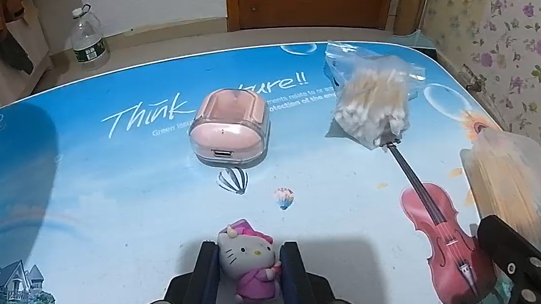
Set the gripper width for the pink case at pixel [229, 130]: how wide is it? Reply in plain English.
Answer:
Side to side, the width of the pink case at pixel [229, 130] is about 4.2 cm.
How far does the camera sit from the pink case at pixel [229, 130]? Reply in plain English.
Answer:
The distance between the lens and the pink case at pixel [229, 130] is 15.2 cm.
